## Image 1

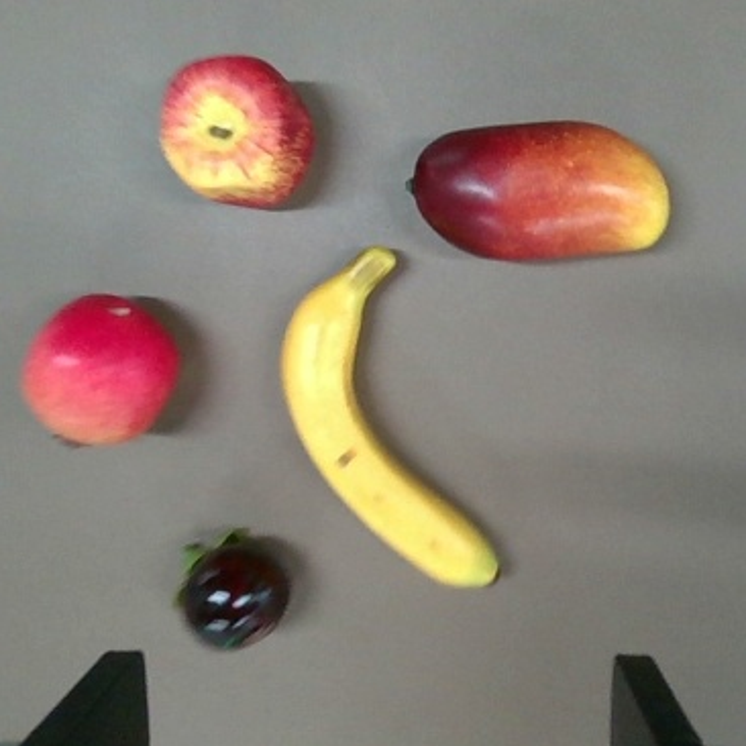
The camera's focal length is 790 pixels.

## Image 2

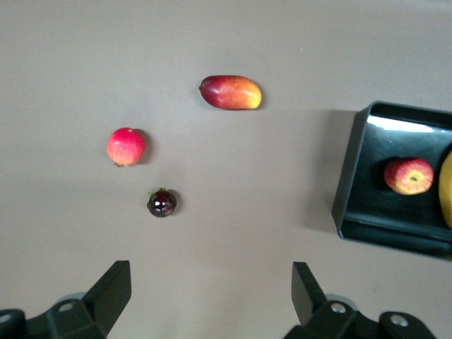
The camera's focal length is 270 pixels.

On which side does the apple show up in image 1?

left

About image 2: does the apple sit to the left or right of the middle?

right

